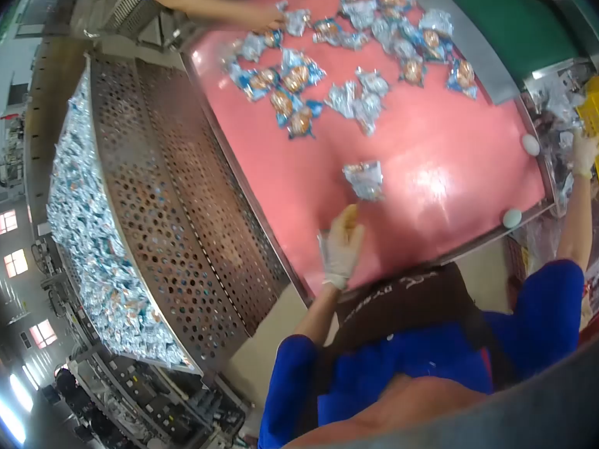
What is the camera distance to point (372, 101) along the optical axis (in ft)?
1.59

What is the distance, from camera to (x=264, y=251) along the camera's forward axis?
681mm

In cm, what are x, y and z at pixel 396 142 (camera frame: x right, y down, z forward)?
(23.7, -20.0, 52.5)

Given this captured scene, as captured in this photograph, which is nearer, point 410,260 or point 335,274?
point 335,274

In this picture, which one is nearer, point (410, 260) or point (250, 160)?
point (410, 260)

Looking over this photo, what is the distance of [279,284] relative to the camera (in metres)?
0.68

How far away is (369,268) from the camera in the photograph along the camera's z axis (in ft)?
2.08

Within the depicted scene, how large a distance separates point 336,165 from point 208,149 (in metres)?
0.36

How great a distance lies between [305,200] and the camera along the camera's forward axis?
648mm

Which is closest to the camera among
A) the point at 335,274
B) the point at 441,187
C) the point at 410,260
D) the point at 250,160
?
the point at 335,274

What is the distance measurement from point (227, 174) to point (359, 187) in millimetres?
375

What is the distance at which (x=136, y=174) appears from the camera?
15.26 inches

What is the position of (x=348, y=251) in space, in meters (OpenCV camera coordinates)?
(0.095, 0.052, 0.456)

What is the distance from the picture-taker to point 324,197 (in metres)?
0.63

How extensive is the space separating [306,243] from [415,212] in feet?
1.03

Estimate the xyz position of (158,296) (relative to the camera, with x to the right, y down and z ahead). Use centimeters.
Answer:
(-24.4, 12.5, 34.8)

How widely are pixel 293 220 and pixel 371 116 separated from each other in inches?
13.87

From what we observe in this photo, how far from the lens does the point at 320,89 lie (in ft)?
1.99

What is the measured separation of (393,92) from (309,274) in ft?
1.81

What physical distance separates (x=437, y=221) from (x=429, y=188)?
8.8cm

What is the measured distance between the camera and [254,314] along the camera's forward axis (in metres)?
0.54

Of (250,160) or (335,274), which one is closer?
(335,274)

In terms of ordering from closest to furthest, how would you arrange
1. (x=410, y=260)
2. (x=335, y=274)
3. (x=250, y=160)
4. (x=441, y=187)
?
(x=335, y=274), (x=441, y=187), (x=410, y=260), (x=250, y=160)
